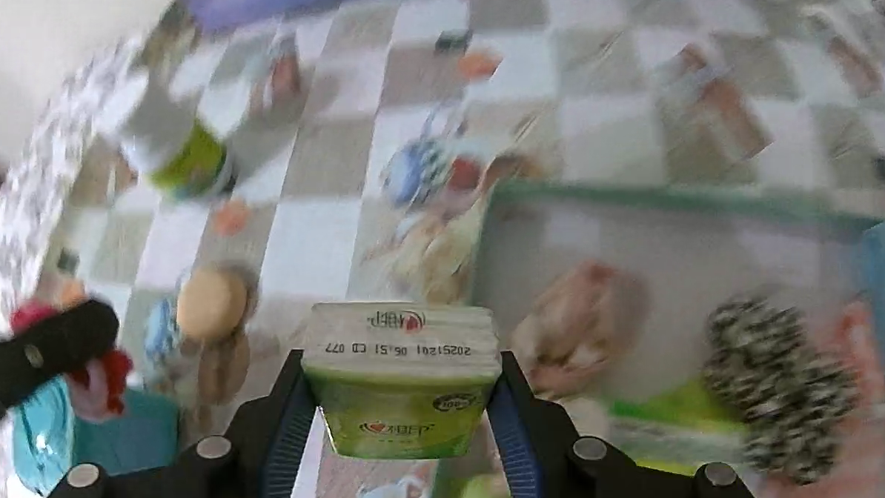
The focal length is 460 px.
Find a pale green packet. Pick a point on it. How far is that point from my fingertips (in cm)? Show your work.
Where the fingertips would meet: pixel (399, 366), depth ~ 12.9 cm
Pale green packet: pixel (402, 379), depth ~ 10.4 cm
Forward = object depth - fingertip depth = 10.4 - 12.9 = -2.5 cm
Right of the fingertips ~ 0.1 cm
Down from the fingertips ~ -0.4 cm
Distance = sqrt(forward**2 + right**2 + down**2) = sqrt((-2.5)**2 + 0.1**2 + (-0.4)**2) = 2.5 cm
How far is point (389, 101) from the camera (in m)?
0.312
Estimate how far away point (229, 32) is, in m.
0.433
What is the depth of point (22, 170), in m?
0.494
